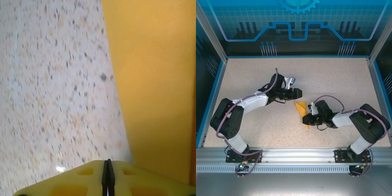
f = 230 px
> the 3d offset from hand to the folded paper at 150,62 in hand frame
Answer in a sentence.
It needs 14 mm to the right, 46 mm up and 5 mm forward.
